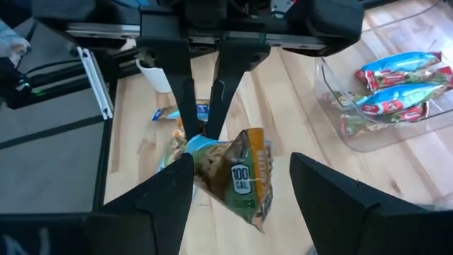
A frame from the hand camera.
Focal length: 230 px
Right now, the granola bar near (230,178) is 0.01 m from the gripper tips.
